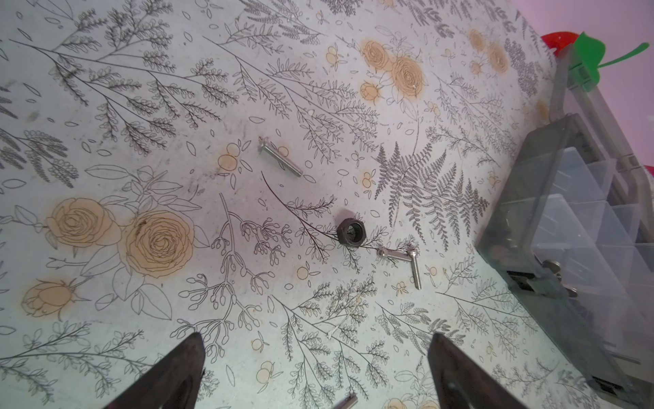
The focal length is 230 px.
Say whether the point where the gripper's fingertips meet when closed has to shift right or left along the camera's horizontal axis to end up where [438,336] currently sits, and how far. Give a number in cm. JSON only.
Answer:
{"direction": "right", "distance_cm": 4.6}

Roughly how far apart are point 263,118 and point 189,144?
56 millimetres

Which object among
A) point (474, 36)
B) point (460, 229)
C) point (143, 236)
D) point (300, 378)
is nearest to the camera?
point (143, 236)

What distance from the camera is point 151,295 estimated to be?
140mm

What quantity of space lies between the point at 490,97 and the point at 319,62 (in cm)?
23.4

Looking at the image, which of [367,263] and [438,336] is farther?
[367,263]

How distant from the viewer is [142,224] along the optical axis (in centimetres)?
14.3

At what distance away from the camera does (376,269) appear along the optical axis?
7.88 inches

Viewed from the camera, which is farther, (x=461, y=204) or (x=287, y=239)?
(x=461, y=204)

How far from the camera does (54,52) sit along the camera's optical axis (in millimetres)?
136

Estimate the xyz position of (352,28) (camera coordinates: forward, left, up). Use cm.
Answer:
(22.0, -3.2, 16.5)

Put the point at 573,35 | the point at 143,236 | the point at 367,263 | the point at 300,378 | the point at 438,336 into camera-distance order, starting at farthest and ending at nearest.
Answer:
1. the point at 573,35
2. the point at 367,263
3. the point at 300,378
4. the point at 143,236
5. the point at 438,336

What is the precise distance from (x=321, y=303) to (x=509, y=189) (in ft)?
0.83

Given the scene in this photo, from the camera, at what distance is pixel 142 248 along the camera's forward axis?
0.463ft

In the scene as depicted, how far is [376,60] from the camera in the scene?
0.745 ft

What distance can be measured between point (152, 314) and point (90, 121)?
0.380 feet

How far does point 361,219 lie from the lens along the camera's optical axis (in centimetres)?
20.0

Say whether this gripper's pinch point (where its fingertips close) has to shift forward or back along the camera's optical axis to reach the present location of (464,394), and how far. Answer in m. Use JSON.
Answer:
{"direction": "back", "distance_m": 0.024}

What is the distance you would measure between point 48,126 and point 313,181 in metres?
0.16

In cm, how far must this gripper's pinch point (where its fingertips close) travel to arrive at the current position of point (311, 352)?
9.0

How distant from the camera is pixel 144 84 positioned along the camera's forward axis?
15.1 centimetres

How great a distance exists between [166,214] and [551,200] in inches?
13.08

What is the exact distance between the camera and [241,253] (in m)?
0.16

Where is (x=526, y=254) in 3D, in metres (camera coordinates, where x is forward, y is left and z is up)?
(0.206, -0.186, -0.035)

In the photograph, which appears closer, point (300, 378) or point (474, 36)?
point (300, 378)

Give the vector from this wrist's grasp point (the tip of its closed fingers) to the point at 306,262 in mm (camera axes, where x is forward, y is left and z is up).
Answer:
(83, 11, 14)

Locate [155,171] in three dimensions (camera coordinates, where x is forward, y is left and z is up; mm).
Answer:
(148, 106, 24)
